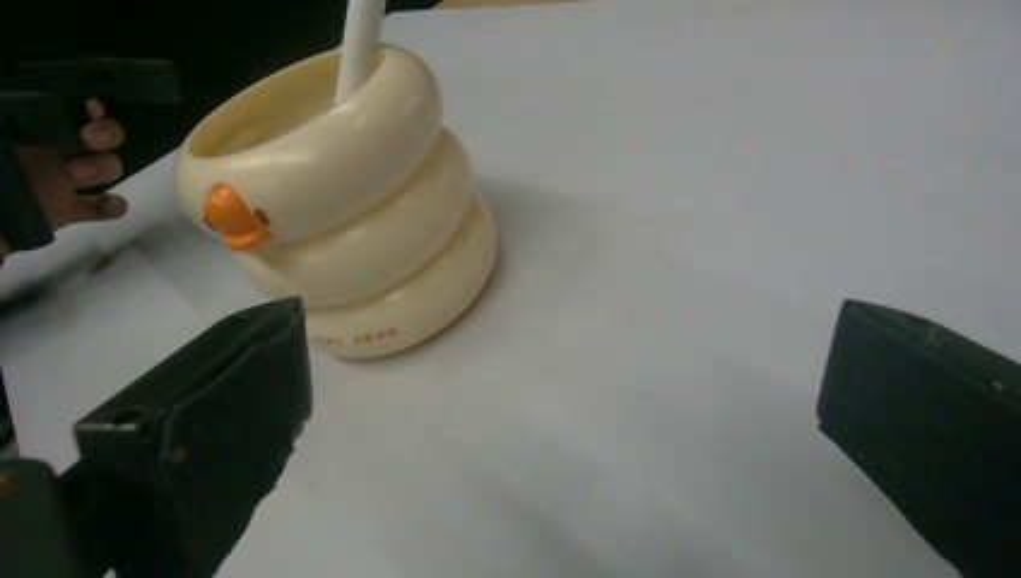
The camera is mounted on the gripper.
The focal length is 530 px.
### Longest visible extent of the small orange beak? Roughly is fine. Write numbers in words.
Two centimetres

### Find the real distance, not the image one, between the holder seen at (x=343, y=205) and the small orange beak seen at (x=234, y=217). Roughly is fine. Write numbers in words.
Three centimetres

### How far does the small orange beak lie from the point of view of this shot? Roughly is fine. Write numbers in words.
Sixteen centimetres

